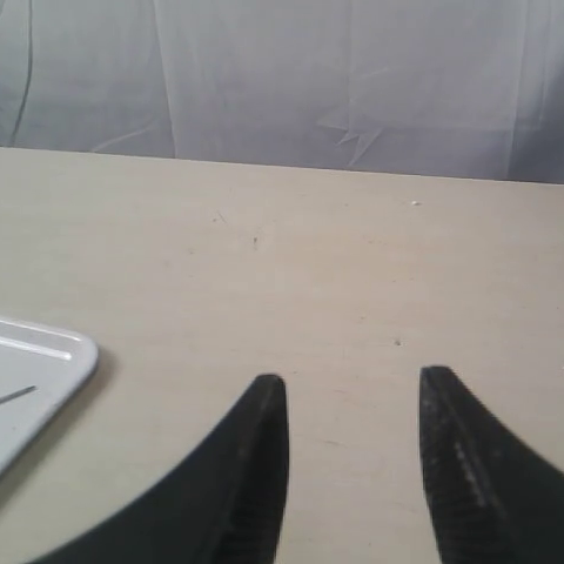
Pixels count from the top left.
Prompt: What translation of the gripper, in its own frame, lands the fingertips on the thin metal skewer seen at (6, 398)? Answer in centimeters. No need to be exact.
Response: left by 21 centimeters, down by 13 centimeters, forward by 20 centimeters

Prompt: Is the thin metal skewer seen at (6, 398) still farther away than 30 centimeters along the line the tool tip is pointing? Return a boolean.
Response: false

